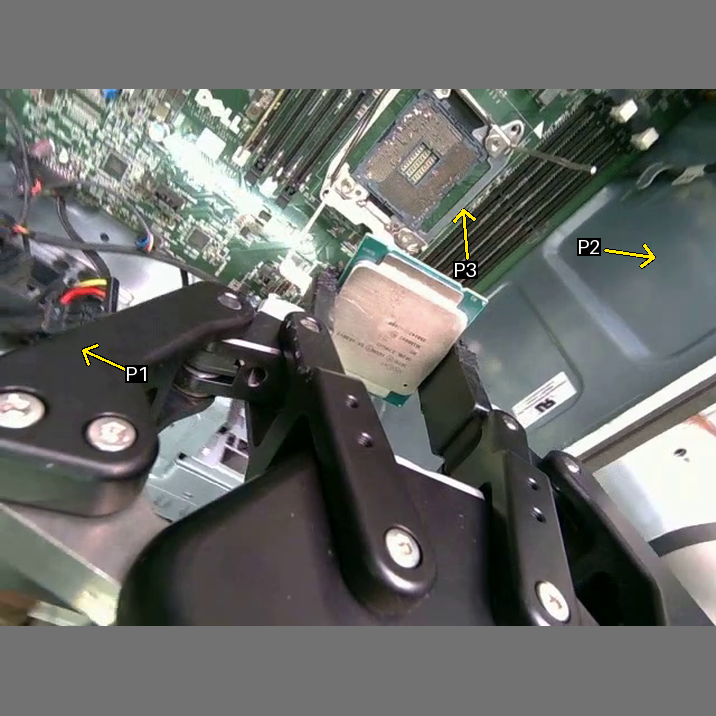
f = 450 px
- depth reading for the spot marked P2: 207 mm.
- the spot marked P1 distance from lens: 73 mm.
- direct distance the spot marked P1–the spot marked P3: 236 mm.
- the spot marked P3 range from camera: 264 mm.
